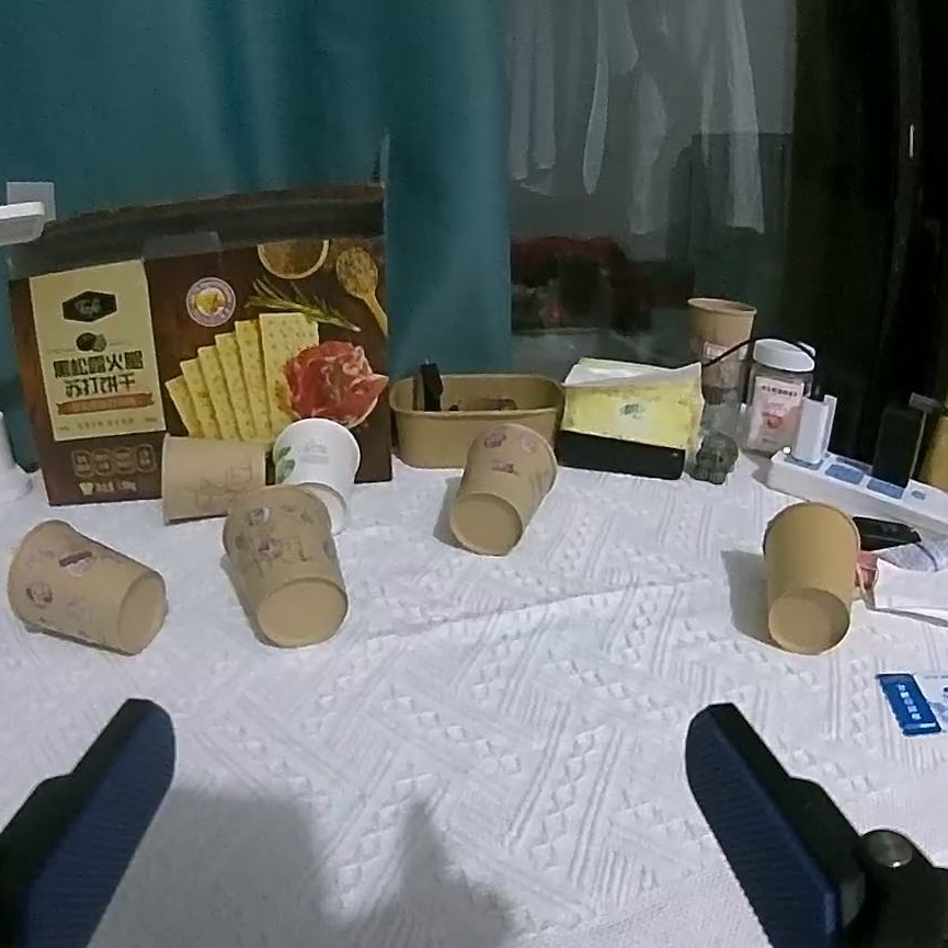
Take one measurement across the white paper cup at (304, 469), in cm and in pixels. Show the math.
Physical size ≈ 6.4 cm
Endpoints: (273, 464), (354, 479)
Size in pixels = sqrt((354 - 273)^2 + (479 - 464)^2) = 82 px
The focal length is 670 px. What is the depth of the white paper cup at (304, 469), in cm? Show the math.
Distance = focal length * physical size / size in pixels = 670 * 6.4 / 82 = 52.3 cm
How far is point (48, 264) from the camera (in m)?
0.470
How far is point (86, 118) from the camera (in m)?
0.500
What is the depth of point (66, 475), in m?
0.553
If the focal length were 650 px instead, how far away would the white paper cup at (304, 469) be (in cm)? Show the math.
Distance = focal length * physical size / size in pixels = 650 * 6.4 / 82 = 50.7 cm
